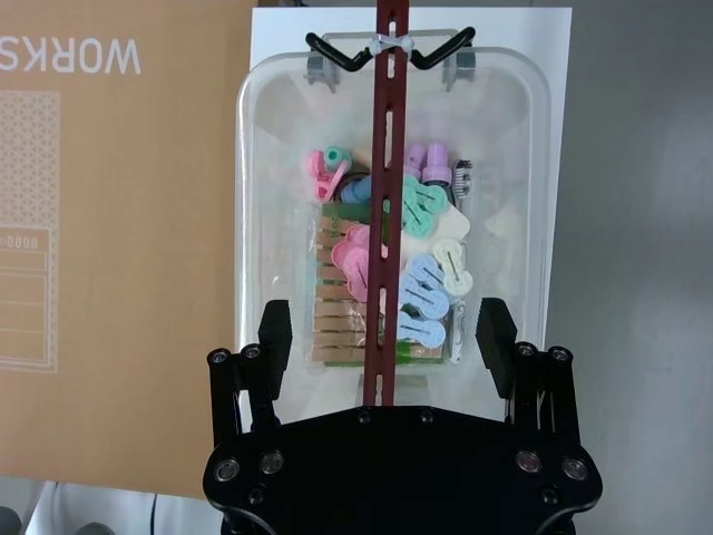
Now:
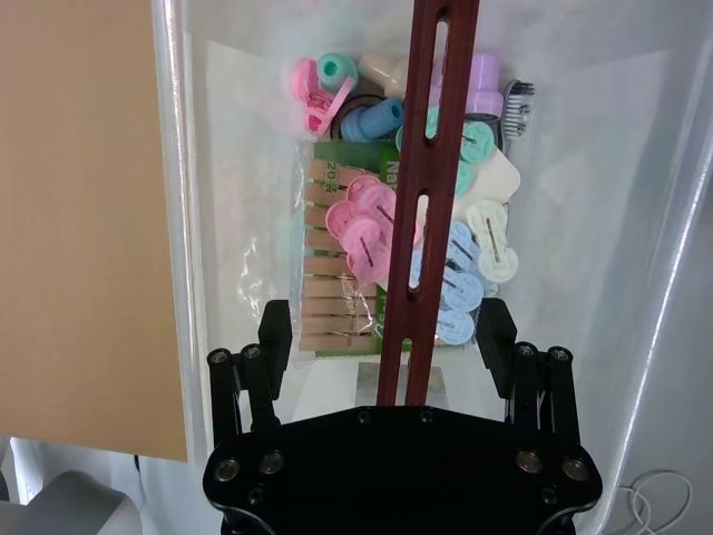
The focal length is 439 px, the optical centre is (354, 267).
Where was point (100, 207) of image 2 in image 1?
[156, 267]
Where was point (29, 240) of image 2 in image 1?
[96, 295]
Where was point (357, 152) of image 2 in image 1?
[352, 210]
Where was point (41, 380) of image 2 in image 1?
[86, 420]
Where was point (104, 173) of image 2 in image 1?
[162, 240]
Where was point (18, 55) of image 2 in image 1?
[111, 160]
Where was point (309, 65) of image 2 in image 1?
[318, 153]
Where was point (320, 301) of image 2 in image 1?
[328, 319]
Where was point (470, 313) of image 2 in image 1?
[440, 321]
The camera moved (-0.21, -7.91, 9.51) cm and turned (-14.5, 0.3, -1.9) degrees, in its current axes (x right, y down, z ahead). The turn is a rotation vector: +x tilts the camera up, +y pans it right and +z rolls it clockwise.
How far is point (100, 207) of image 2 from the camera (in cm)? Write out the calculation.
Same point in image 1: (156, 267)
Lens distortion: small
Without the rotation = (156, 267) rotated by (14.5, -0.3, 1.9) degrees = (148, 146)
Disparity in y = 146 - 207 = -61 px
Pixels from centre = 146 - 267 = -121 px
Depth = (focal length * move down - pixels from centre * move ahead) / disparity = (439 * (-7.91) - (-121) * 9.51) / (-61) = (-3472.49 - (-1150.71)) / (-61) = -2321.78 / (-61) = 38.1 cm
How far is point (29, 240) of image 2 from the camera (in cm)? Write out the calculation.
Same point in image 1: (96, 295)
Lens distortion: small
Without the rotation = (96, 295) rotated by (14.5, -0.3, 1.9) degrees = (89, 174)
Disparity in y = 174 - 240 = -66 px
Pixels from centre = 174 - 267 = -93 px
Depth = (focal length * move down - pixels from centre * move ahead) / disparity = (439 * (-7.91) - (-93) * 9.51) / (-66) = (-3472.49 - (-884.43)) / (-66) = -2588.06 / (-66) = 39.2 cm
